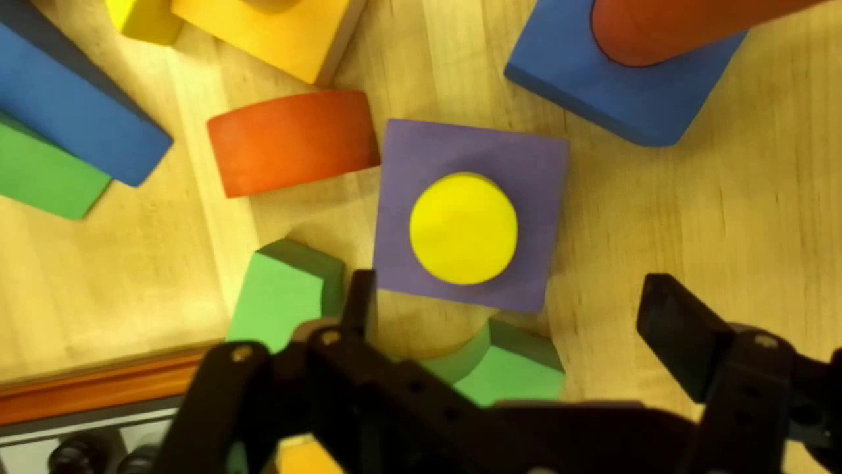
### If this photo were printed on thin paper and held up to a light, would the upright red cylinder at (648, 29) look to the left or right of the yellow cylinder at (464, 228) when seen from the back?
Left

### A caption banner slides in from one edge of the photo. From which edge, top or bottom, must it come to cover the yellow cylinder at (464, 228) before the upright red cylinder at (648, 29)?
Bottom

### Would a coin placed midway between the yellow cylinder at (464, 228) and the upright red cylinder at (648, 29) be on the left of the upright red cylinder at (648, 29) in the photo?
Yes

